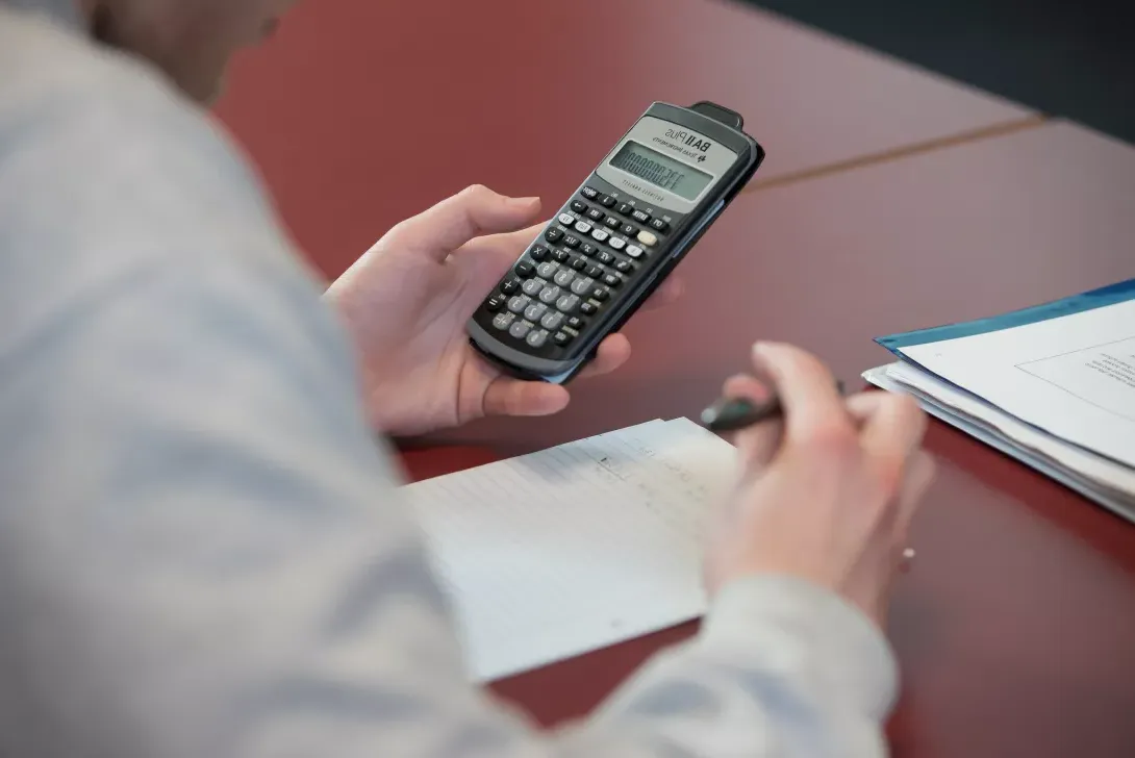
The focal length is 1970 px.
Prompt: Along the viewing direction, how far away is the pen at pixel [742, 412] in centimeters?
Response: Around 87.8 centimetres.

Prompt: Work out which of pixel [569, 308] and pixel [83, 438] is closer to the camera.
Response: Pixel [83, 438].

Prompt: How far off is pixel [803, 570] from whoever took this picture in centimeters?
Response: Around 80.8 centimetres.

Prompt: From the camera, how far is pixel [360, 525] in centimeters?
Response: Around 67.0 centimetres.

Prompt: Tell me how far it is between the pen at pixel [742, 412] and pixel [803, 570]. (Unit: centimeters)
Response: Around 9.7 centimetres.

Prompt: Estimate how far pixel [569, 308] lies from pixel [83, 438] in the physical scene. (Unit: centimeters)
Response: Around 43.3 centimetres.

